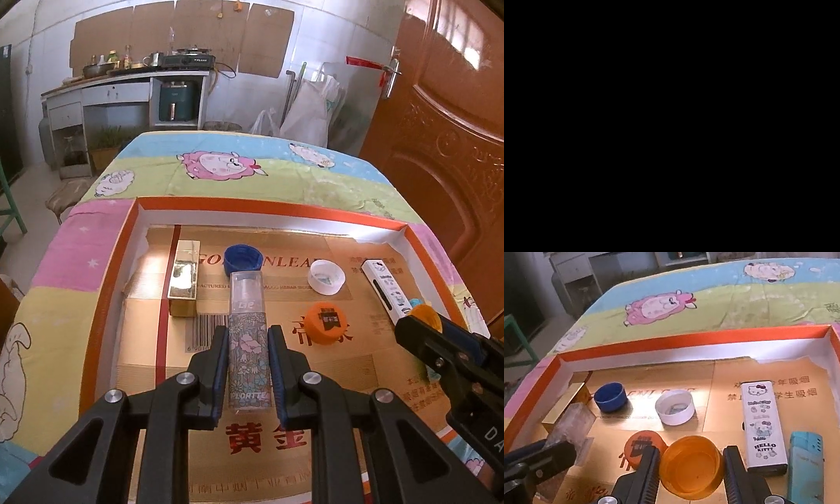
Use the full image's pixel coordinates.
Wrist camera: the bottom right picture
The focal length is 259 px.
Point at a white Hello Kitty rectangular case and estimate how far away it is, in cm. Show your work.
Location: (762, 426)
Edges: (744, 430), (780, 426)
Apparent size = sqrt((780 - 744)^2 + (430 - 426)^2) = 36 px
Real size ≈ 2.4 cm
Distance from the camera = focal length * real size / apparent size = 259 * 2.4 / 36 = 17.3 cm
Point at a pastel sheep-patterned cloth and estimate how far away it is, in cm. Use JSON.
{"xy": [782, 301], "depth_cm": 31.4}
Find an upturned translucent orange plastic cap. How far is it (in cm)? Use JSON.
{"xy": [691, 467], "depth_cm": 11.6}
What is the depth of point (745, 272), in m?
0.414
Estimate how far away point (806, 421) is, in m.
0.173
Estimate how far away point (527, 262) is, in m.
2.088
